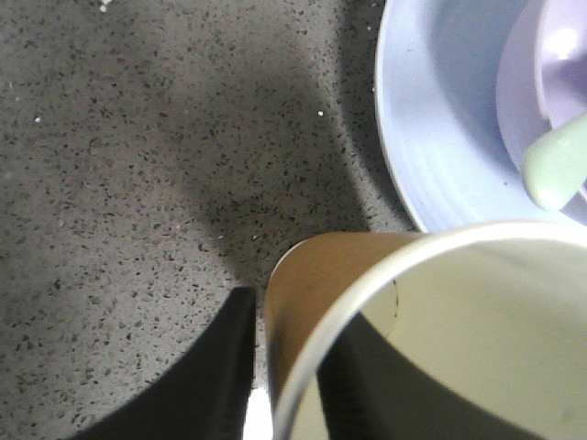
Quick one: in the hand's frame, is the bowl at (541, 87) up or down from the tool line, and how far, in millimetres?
49 mm up.
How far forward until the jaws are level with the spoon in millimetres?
Approx. 37 mm.
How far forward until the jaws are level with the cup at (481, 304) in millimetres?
Approx. 12 mm.
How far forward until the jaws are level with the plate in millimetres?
Approx. 91 mm.
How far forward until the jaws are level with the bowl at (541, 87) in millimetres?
Approx. 72 mm.
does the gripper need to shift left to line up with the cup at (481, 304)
No.
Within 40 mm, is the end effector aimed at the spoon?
No.
